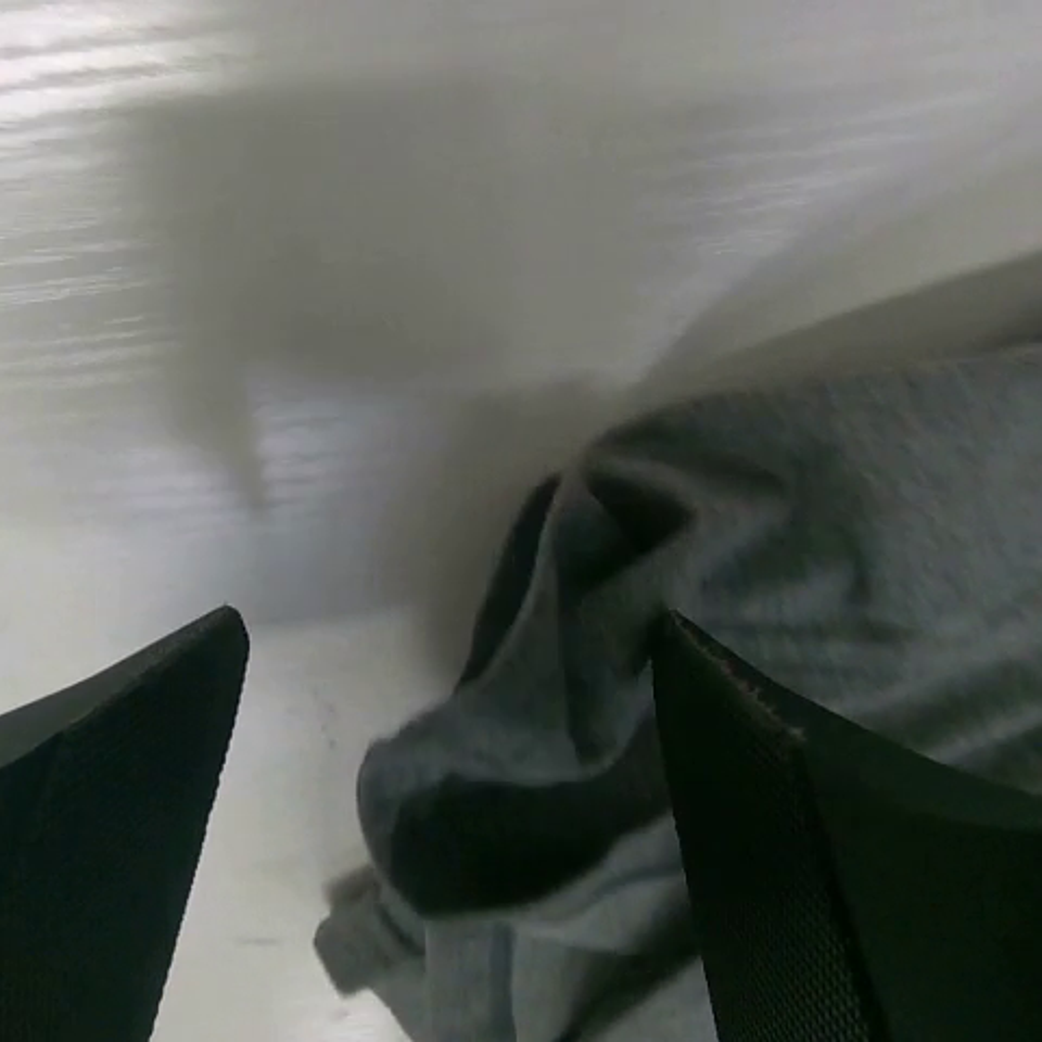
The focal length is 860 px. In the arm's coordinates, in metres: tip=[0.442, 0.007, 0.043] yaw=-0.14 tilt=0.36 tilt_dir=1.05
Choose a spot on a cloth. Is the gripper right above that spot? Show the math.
Cloth: pixel (934, 548)
Spot straight below the gripper: (431, 550)
Error right in the image ≈ 0.093 m
Error up in the image ≈ 0.007 m
Image right, in the arm's axes = (cos(yaw), sin(yaw)) = (cos(-0.14), sin(-0.14)) = (0.990, -0.140)
Image up, in the arm's axes = (-sin(yaw), cos(yaw)) = (0.140, 0.990)
Move = error right · image right + error up · image up = 0.093 · (0.990, -0.140) + 0.007 · (0.140, 0.990) = (0.093, -0.006) m
Target = tip + move = (0.442, 0.007) + (0.093, -0.006) = (0.535, 0.001) m
Length of the move = √(0.093² + (-0.006)²) = 0.093 m
Lined up (within 0.02 m)? 0.093 ≥ 0.02, so no
